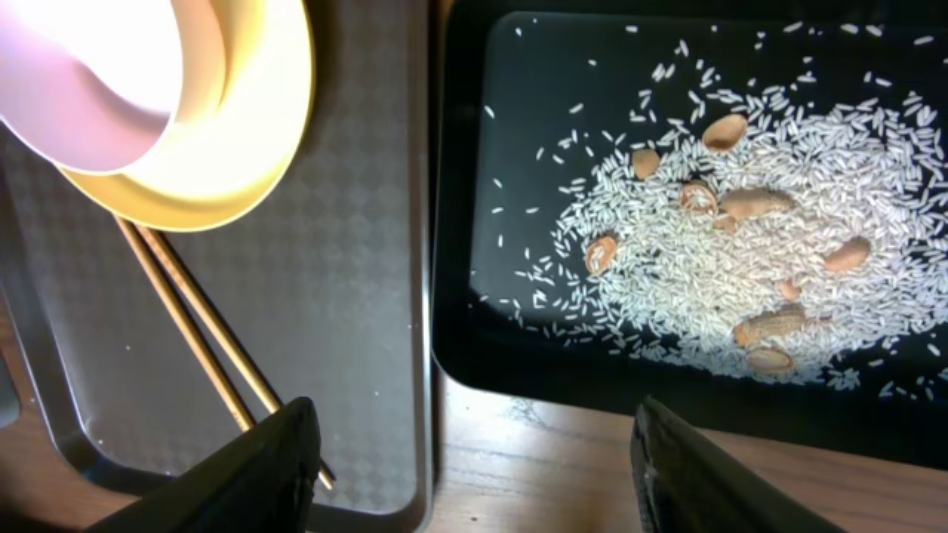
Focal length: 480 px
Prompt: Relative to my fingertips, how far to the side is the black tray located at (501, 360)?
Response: right 1.6 cm

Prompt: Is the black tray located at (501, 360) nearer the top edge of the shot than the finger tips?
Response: yes

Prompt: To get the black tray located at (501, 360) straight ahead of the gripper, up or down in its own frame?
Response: down

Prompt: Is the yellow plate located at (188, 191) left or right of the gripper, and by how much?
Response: left 16.5 cm

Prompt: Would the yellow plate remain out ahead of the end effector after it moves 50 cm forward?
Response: no

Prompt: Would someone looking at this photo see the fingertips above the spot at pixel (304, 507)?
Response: yes

